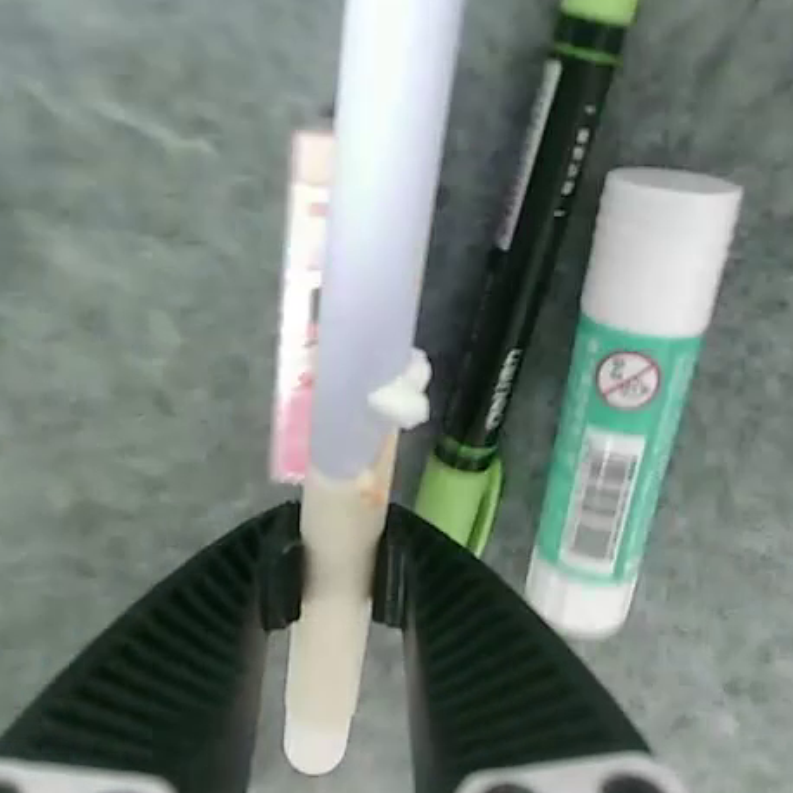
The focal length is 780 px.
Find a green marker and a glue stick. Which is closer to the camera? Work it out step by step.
Green marker: at (461, 485), depth ≈ 14.4 cm
Glue stick: at (664, 220), depth ≈ 11.3 cm
Depths: 11.3 < 14.4
Closer to the camera: glue stick
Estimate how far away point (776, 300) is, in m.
0.14
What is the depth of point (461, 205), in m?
0.13
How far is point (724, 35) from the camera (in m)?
0.12
